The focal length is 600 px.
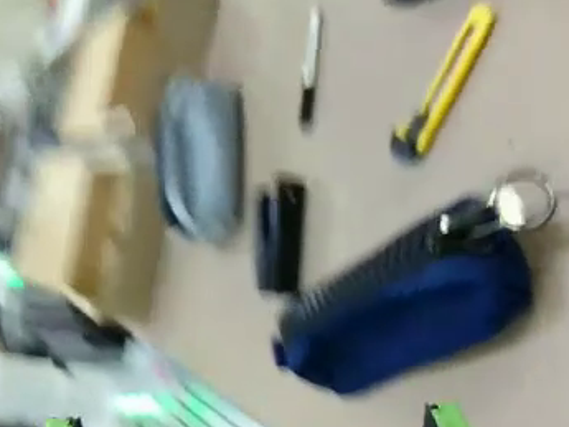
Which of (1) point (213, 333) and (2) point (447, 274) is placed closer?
(2) point (447, 274)

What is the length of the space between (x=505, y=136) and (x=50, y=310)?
237.1 centimetres

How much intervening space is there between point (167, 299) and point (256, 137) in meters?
0.264

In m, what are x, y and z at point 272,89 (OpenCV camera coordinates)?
(-0.012, -0.144, 0.692)

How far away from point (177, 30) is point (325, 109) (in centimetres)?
34.2

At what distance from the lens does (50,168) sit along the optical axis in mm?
1056

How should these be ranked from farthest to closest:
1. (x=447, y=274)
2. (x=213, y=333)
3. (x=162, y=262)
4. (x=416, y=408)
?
(x=162, y=262)
(x=213, y=333)
(x=416, y=408)
(x=447, y=274)

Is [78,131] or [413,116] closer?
[413,116]

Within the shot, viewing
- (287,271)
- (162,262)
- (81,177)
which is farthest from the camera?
(81,177)

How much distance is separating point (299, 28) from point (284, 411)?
1.372ft

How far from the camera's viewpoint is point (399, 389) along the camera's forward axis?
1.481 ft

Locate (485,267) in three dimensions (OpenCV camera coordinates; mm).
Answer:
(118, 30, 337)

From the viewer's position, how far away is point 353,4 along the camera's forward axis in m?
0.596

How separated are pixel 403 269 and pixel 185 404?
28.72 inches

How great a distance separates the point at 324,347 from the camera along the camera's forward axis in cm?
42.4

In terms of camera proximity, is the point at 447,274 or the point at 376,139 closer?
the point at 447,274

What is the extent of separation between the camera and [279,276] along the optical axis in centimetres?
57.8

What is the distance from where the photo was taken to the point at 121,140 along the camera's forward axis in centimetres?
86.0

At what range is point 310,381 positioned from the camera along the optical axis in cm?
45.2

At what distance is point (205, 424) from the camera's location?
3.009 ft

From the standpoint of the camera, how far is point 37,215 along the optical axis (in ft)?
3.506

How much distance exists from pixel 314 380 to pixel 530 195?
22.0 centimetres

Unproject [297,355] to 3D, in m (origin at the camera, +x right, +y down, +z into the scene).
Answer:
(0.011, 0.103, 0.432)
